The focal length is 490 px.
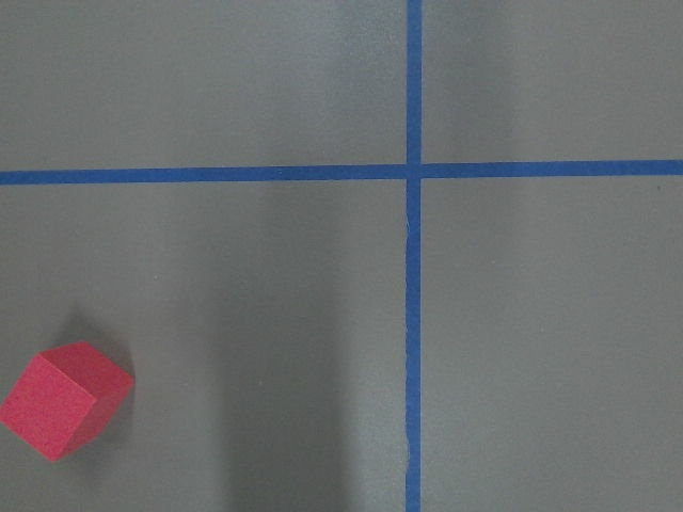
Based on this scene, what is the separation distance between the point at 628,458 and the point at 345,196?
260 mm

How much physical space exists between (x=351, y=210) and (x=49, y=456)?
24.9 cm

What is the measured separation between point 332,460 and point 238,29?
31.1cm

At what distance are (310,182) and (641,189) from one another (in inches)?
8.76

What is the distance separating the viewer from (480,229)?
33.5cm

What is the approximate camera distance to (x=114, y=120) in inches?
14.00

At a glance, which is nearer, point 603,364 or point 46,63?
point 603,364

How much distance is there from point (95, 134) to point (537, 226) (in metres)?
0.32

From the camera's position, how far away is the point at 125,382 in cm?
34.4

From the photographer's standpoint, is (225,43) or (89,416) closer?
(89,416)

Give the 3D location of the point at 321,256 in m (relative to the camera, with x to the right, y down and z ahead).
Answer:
(-0.014, 0.002, 0.344)

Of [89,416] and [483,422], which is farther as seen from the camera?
[483,422]

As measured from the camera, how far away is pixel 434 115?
337 millimetres

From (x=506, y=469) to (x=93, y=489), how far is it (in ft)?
0.97

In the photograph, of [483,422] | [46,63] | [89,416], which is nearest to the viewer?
[89,416]

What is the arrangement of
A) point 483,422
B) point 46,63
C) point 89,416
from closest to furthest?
point 89,416
point 483,422
point 46,63

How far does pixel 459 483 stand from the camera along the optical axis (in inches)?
13.31

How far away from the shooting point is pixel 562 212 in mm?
331

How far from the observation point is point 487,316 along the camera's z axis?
13.20 inches

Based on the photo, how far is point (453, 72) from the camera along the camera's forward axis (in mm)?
335

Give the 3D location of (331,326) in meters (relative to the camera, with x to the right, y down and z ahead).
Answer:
(-0.007, 0.051, 0.344)

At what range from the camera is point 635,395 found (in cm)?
32.8

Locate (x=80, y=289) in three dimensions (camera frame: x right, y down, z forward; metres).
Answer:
(-0.190, 0.026, 0.358)
